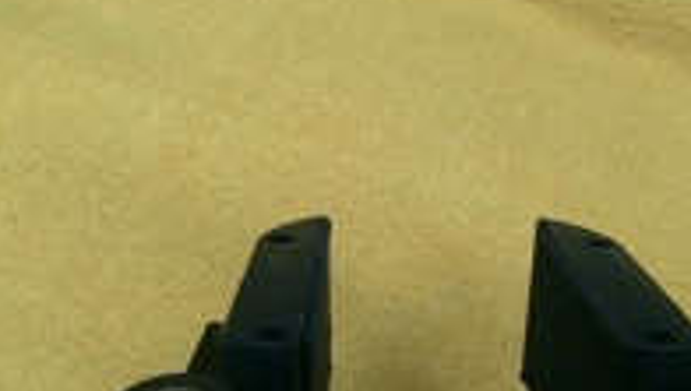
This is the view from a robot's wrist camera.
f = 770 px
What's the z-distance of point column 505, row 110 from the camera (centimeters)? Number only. 16.0
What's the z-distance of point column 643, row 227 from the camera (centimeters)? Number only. 14.5
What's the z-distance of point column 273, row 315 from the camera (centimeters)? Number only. 7.6
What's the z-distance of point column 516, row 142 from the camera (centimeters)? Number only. 15.5
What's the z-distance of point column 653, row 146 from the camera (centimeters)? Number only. 15.8
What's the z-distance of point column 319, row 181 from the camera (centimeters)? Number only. 14.5
